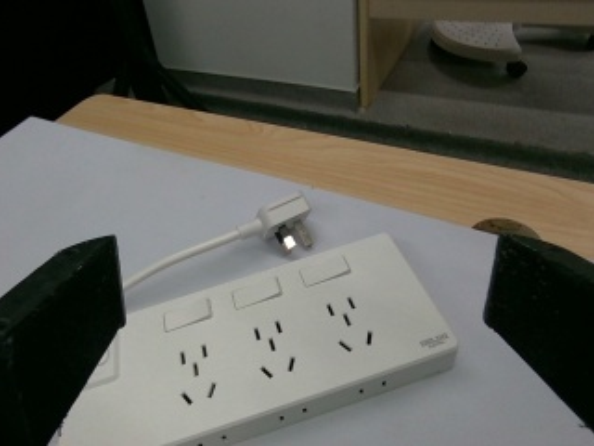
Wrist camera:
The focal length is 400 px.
How far away does the point at x=481, y=41 sit from the point where this was shot? 1.519 m
Along the viewing direction, how far away is the point at x=587, y=140? 1.265 m
How long would a straight line from the point at x=481, y=41 to the point at x=206, y=426 be? 1.687 m
The point at x=461, y=45 — depth? 1.541 m
What's the z-distance of the point at x=125, y=355 from the camera? 0.226 m
If you measured from the camera, would the point at x=206, y=426 or the point at x=572, y=216 be closer? The point at x=206, y=426
Where along the depth axis is the point at x=418, y=341, counting from the camera? 0.215 m
